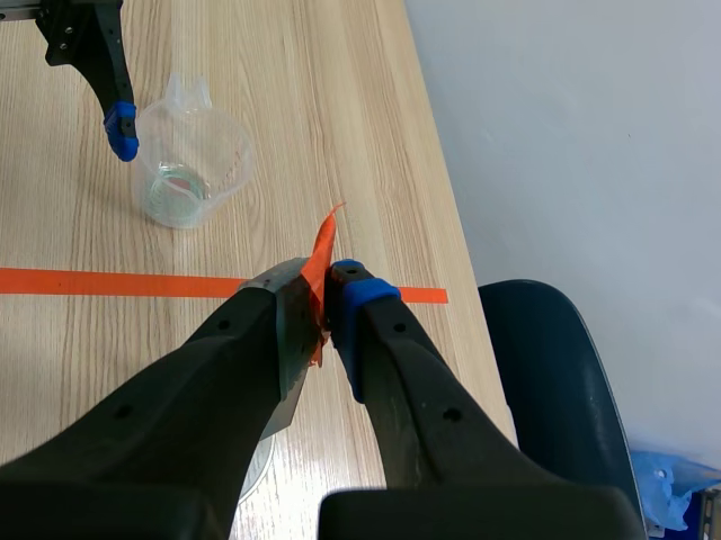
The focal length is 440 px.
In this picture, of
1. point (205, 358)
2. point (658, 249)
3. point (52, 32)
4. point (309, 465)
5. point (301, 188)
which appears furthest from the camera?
point (658, 249)

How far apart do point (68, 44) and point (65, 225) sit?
167mm

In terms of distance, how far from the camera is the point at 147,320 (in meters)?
0.37

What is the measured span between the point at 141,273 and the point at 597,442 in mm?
554

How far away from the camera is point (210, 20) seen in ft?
1.73

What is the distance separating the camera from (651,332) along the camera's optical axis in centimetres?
125.9

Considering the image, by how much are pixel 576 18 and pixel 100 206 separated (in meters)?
0.81

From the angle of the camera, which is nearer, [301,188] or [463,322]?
[301,188]

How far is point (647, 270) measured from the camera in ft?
3.63

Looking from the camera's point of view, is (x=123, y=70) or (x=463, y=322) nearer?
(x=123, y=70)

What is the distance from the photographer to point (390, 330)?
9.0 centimetres

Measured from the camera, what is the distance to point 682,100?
0.80 meters

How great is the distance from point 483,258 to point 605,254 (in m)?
0.32

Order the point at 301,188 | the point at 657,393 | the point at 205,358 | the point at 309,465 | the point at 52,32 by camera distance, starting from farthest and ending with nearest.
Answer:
the point at 657,393
the point at 301,188
the point at 309,465
the point at 52,32
the point at 205,358

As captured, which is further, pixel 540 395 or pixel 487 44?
pixel 487 44

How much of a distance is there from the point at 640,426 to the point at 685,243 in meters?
0.96

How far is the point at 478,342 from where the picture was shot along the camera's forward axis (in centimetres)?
58.1

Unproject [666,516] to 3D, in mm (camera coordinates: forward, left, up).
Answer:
(1744, -1201, -1004)

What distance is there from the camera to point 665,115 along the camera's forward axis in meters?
0.83

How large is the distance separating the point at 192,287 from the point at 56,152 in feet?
0.54

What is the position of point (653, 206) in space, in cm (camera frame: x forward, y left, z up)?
(97.0, -63.9, 13.5)

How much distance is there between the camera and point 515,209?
1118 millimetres

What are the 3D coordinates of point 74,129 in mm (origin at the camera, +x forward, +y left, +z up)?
(392, 263, 124)
